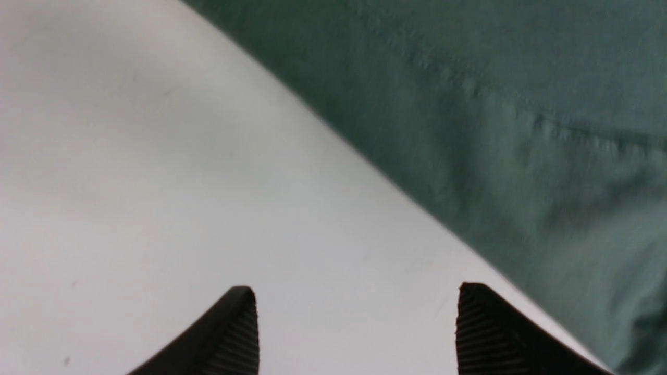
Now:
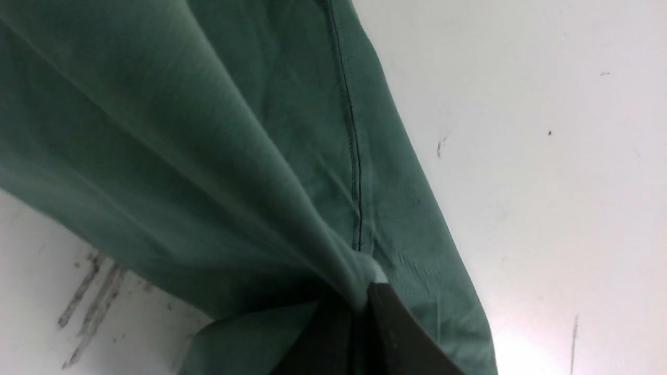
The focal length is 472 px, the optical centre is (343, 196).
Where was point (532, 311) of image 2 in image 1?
out of view
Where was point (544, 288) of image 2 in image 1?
out of view
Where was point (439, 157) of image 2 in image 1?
out of view
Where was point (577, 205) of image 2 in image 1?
out of view
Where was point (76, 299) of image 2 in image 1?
out of view
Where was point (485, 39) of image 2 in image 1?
out of view
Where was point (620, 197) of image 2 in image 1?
out of view
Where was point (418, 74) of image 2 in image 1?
out of view
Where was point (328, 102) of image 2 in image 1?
out of view
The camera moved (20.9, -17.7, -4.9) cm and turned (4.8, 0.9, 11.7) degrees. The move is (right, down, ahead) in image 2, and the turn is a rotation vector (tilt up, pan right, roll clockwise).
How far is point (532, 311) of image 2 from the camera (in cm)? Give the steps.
Same point in image 1: out of view, so can't triangulate
Estimated depth ≈ 32.1 cm
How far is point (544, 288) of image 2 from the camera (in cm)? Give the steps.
Same point in image 1: out of view, so can't triangulate
Estimated depth ≈ 32.1 cm
